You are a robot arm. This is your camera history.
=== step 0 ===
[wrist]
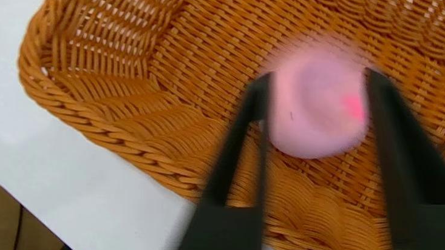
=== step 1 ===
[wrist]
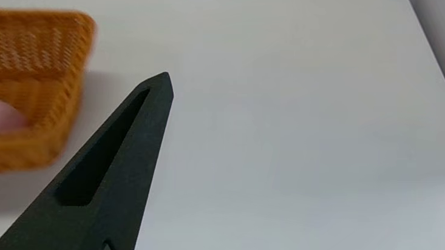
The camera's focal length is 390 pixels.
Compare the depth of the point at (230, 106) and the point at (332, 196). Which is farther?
point at (230, 106)

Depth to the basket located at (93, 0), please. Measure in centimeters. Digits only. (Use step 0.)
26.2

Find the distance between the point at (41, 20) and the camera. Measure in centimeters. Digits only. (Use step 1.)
45.4

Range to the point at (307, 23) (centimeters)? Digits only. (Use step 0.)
29.9

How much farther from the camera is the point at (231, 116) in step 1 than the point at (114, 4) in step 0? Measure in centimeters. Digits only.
18.7

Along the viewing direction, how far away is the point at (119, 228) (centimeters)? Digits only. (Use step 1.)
8.9

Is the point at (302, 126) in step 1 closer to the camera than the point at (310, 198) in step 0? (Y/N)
N

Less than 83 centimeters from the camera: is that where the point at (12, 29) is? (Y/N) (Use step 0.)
Y

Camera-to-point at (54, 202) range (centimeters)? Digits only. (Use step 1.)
8.2

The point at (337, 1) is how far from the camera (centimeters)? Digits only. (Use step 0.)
28.6

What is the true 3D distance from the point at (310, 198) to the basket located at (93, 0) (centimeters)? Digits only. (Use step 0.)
18.7

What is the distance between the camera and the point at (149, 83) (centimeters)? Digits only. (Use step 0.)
31.4

